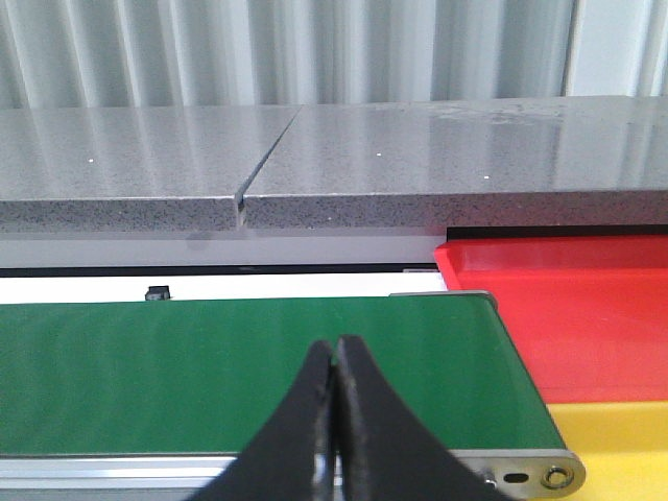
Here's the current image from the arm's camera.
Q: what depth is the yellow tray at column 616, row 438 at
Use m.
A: around 0.315 m
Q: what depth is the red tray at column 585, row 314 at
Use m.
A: around 0.461 m
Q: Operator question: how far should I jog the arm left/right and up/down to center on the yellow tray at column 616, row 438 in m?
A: 0.172 m right, then 0.154 m down
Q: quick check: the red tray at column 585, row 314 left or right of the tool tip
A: right
